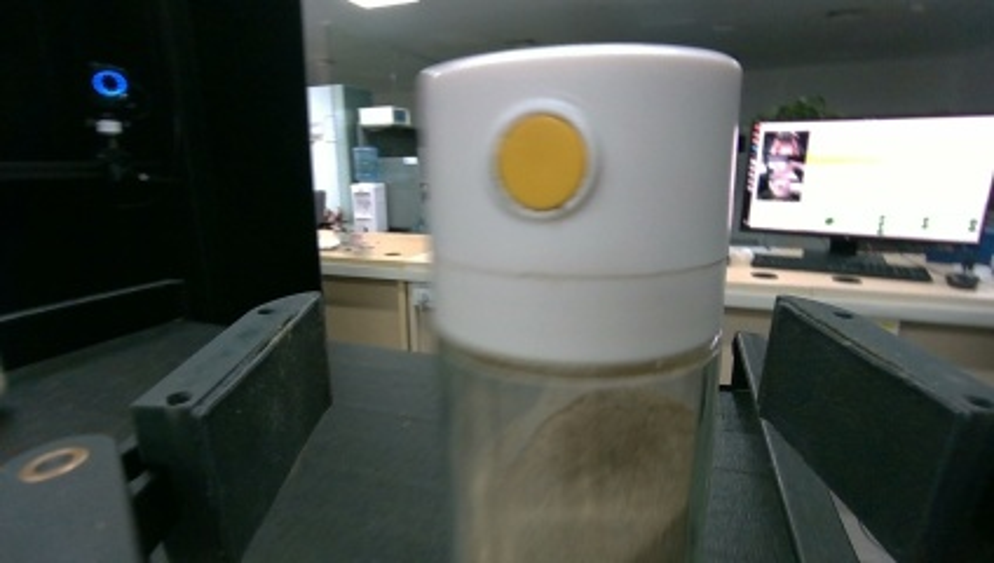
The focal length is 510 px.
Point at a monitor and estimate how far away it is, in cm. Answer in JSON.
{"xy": [854, 181], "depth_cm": 133.5}
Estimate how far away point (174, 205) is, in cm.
123.0
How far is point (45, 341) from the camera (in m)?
0.282
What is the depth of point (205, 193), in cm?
126.5
